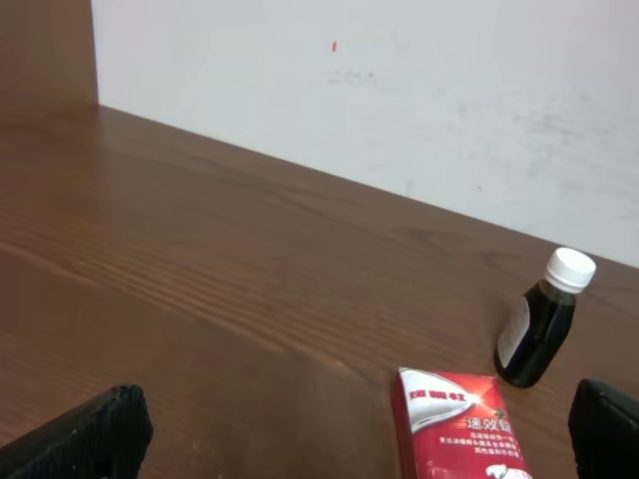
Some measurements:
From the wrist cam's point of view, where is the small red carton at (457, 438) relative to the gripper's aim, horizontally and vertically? Right: 2.5 in, down: 5.4 in.
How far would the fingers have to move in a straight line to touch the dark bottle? 10.8 in.
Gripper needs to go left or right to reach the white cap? Right.
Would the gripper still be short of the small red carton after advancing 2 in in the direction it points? Yes.
